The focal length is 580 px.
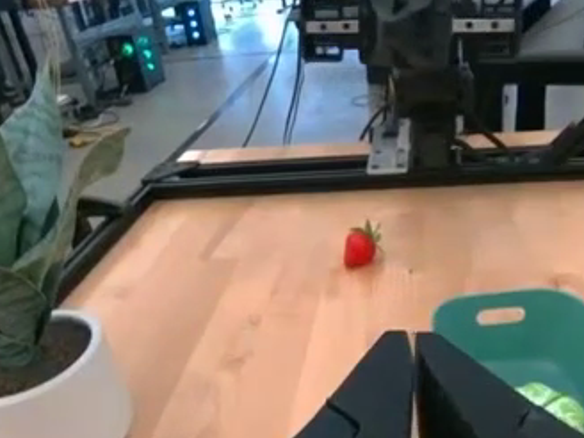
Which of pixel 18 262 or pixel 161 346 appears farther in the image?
pixel 161 346

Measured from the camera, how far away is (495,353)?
395 millimetres

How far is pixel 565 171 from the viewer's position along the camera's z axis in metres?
0.654

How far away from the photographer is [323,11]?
20.12 inches

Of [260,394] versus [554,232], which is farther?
[554,232]

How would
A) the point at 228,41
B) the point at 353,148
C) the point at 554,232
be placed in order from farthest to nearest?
the point at 228,41, the point at 353,148, the point at 554,232

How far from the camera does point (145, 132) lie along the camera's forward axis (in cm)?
394.7

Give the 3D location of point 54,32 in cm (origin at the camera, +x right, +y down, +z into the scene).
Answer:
(-147.8, -116.2, 392.5)

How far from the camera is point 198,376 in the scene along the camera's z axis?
17.58 inches

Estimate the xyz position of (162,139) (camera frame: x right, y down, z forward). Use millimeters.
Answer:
(-782, -481, 3736)

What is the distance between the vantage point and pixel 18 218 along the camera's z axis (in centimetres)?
35.5

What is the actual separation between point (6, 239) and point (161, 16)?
215.43 inches

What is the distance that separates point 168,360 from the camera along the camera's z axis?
1.546 ft

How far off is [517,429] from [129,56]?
16.995 feet

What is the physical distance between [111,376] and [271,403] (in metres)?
0.109

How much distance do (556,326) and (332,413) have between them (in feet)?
1.163

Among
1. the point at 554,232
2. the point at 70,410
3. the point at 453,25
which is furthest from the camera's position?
the point at 554,232

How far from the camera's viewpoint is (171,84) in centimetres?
507.7

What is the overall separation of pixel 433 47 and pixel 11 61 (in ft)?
14.075

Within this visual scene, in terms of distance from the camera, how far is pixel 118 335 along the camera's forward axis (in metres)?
0.514

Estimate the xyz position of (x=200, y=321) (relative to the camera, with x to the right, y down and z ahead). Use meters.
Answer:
(-0.079, 0.091, 0.514)

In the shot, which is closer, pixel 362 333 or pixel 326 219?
pixel 362 333

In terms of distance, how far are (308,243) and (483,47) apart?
0.258m
